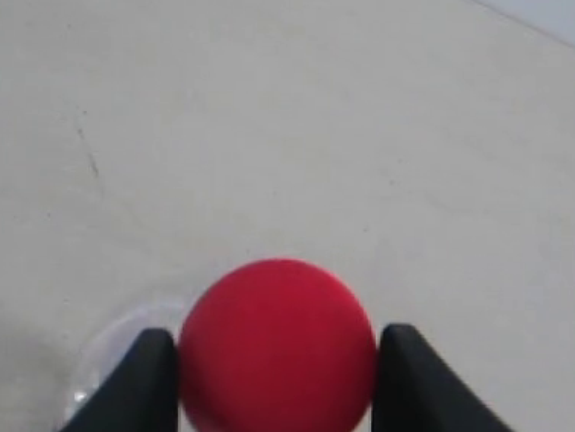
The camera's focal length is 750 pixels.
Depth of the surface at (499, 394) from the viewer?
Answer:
Approx. 16.3 in.
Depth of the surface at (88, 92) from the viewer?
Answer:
Approx. 15.3 in.
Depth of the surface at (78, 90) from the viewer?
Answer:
Approx. 15.2 in.
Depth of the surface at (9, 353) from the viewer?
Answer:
Approx. 13.1 in.
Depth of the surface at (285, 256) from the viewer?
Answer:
Approx. 15.6 in.
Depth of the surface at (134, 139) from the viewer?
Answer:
Approx. 15.3 in.
